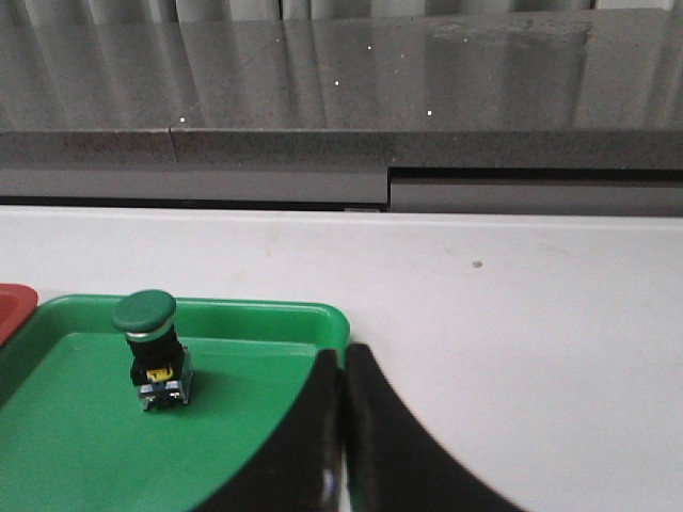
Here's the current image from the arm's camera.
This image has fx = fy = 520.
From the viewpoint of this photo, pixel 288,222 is 565 mm away.
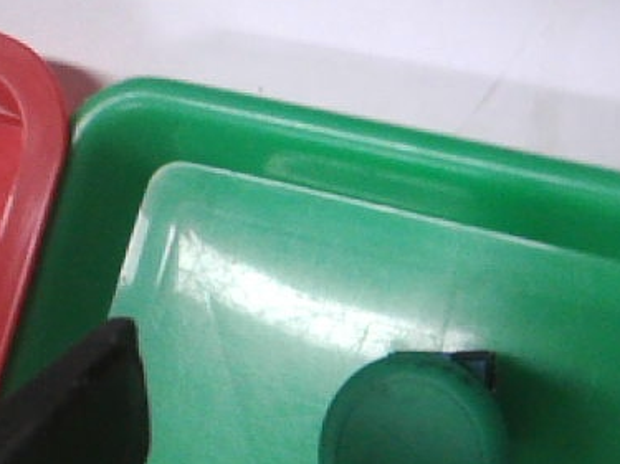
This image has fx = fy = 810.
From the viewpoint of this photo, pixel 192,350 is 258 mm away.
